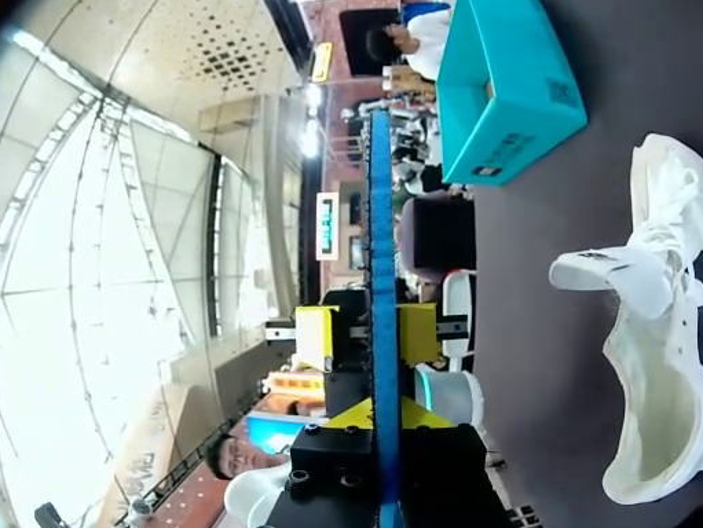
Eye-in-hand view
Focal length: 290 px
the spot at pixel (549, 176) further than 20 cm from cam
yep
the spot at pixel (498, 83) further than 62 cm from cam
nope
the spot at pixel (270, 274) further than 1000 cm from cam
nope
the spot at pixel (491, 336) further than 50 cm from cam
yep
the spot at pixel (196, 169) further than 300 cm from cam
yep
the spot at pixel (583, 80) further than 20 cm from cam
yep
